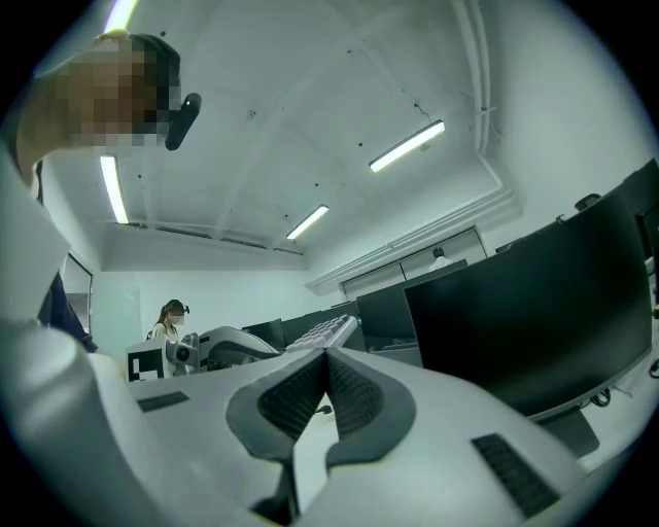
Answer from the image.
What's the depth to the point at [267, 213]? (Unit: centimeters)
Around 320.5 centimeters.

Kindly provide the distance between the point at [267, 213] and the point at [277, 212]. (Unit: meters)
Around 0.230 meters.

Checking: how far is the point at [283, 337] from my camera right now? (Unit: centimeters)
Around 103.1 centimeters.

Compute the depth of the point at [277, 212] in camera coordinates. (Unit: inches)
Around 128.1 inches.

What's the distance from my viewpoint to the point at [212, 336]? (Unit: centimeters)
Around 16.0 centimeters.

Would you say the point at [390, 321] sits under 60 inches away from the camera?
Yes.

